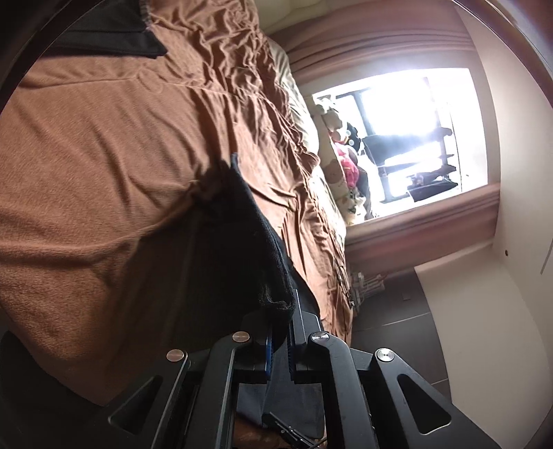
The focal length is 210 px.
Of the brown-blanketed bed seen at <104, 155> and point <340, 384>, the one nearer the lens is point <340, 384>.
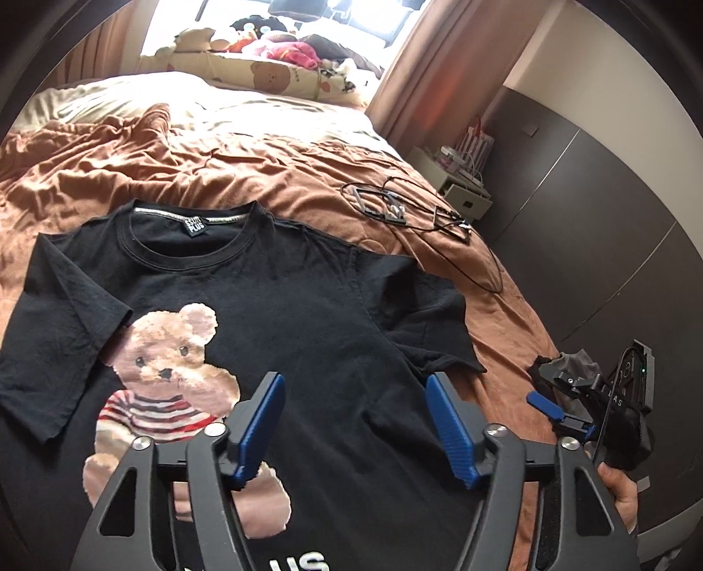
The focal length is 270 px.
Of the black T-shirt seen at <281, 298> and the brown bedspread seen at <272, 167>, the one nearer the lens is the black T-shirt.
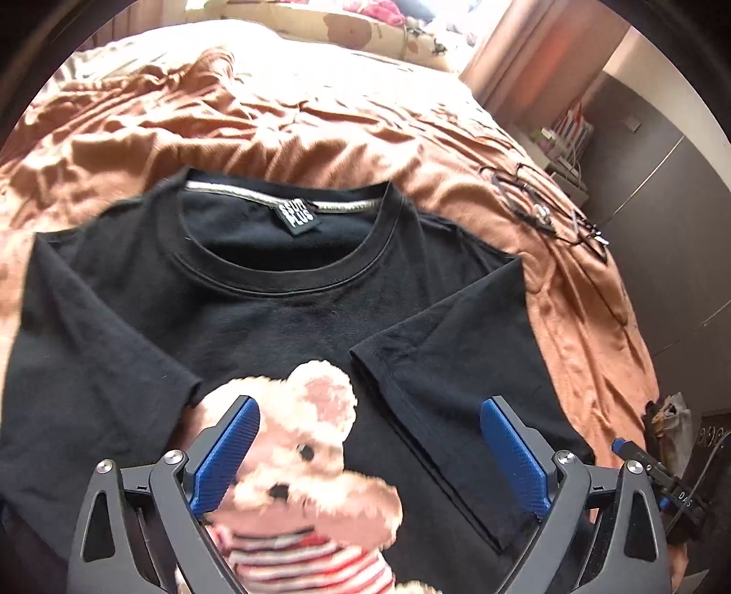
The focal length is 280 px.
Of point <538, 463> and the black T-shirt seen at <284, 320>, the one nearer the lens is point <538, 463>.
